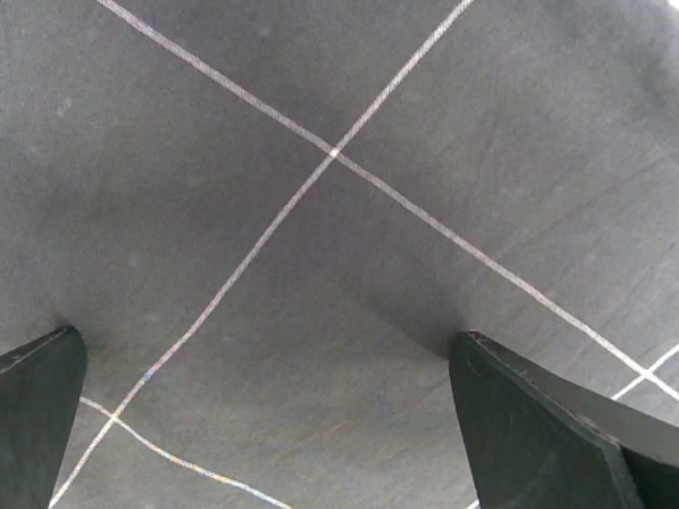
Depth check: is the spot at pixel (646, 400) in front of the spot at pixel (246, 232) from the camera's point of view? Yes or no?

no

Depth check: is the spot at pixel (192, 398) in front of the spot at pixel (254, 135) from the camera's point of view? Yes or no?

no

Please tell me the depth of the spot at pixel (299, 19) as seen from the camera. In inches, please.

approx. 4.7 inches

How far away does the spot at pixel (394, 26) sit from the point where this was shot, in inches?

approx. 4.8 inches

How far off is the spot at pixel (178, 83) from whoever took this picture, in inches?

approx. 4.8 inches

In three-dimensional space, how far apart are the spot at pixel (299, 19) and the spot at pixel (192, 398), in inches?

approx. 3.7 inches

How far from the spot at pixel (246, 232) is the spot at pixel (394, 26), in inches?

approx. 2.1 inches

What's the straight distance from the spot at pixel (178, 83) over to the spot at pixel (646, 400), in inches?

approx. 5.6 inches

